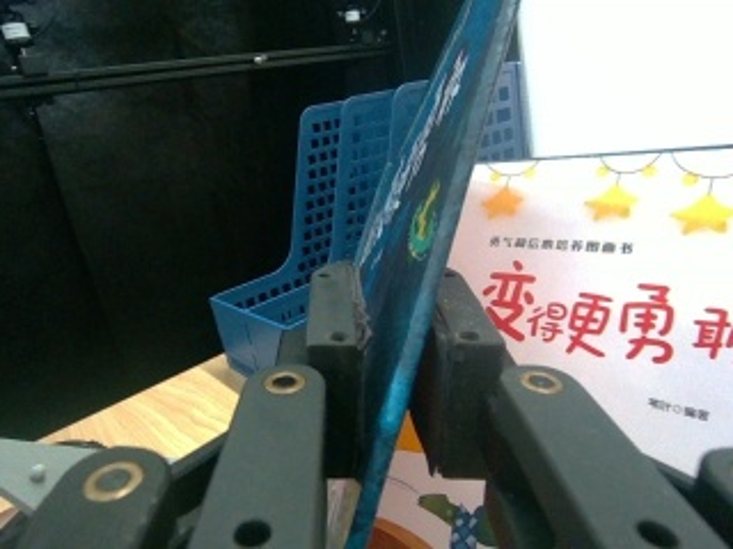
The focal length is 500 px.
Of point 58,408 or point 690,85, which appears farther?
point 690,85

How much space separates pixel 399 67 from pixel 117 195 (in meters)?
0.879

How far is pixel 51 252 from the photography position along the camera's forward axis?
1089 millimetres

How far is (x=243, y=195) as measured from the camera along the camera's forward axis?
4.466ft

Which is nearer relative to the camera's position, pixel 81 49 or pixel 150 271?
pixel 81 49

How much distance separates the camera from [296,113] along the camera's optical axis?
140.6cm

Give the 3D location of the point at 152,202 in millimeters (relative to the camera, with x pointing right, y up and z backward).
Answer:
(-537, 180, -1215)

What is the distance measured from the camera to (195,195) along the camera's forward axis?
1.281 m

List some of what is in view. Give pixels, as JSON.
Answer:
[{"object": "cover", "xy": [420, 250]}, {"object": "white title page", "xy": [647, 298]}]

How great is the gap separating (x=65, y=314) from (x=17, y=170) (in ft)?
1.104

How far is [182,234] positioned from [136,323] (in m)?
0.255

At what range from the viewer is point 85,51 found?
1.064 m

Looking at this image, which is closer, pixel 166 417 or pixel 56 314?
pixel 166 417

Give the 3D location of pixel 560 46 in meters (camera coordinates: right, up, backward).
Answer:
(0.596, 0.706, -1.566)

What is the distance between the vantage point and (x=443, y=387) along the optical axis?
7.9 centimetres

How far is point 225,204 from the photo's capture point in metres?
1.335

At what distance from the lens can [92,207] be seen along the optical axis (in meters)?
1.134

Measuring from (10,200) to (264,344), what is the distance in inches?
35.02
